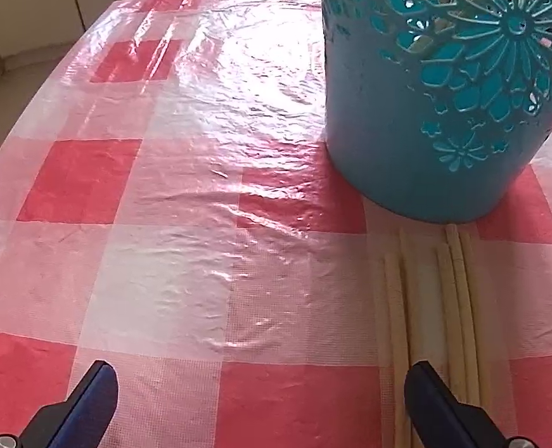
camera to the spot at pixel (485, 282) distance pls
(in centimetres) 14.7 centimetres.
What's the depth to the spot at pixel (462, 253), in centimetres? 15.6 centimetres.
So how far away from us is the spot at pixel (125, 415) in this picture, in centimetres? 11.1 centimetres.
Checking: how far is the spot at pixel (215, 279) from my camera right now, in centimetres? 14.5 centimetres.
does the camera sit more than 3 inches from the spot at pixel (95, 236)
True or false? True.
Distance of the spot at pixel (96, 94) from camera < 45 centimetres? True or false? True.
